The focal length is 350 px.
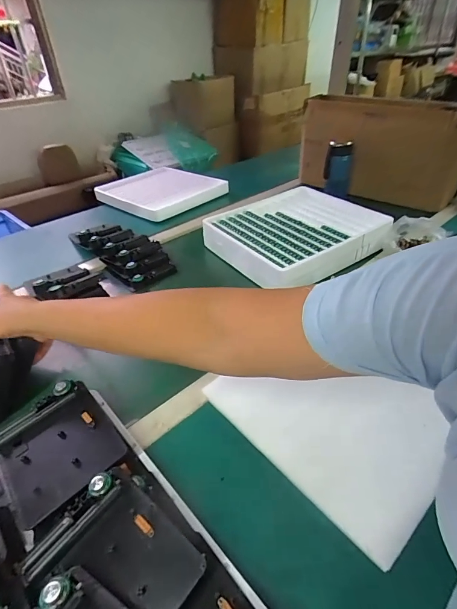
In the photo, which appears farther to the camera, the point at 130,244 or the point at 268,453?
the point at 130,244

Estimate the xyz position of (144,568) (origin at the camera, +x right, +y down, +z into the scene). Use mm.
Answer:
(-70, 221, 289)

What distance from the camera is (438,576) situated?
29.8 centimetres

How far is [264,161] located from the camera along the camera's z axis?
53.76 inches

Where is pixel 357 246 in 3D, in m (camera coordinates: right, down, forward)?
(0.264, -0.119, 0.705)

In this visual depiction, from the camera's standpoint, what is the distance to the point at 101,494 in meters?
0.321

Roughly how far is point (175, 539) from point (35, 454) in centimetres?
18.4

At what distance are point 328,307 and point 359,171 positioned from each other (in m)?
0.834

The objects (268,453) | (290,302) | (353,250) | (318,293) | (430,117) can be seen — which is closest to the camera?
(318,293)

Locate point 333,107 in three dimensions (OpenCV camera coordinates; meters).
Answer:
(0.294, -0.551, 0.966)

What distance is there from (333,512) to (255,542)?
8.3cm

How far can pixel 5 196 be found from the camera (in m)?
1.809

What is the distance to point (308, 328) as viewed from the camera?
26.5cm

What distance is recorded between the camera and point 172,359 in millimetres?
342

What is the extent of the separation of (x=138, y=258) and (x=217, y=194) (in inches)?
16.31

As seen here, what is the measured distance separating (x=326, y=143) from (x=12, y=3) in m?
2.247

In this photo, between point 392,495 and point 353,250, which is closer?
point 392,495

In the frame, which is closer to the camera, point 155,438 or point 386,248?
point 155,438

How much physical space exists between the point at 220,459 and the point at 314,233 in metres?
0.513

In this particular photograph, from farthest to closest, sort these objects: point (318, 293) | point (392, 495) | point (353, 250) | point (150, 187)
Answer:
1. point (150, 187)
2. point (353, 250)
3. point (392, 495)
4. point (318, 293)

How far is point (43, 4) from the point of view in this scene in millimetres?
1543

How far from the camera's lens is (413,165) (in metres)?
0.938

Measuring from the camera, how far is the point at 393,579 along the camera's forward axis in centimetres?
30.2
